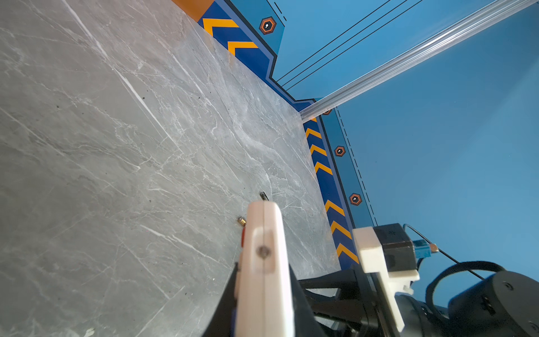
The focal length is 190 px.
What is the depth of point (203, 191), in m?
0.307
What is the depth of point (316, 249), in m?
0.574
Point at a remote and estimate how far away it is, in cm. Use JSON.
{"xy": [262, 222], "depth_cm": 7.4}
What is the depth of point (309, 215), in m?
0.606
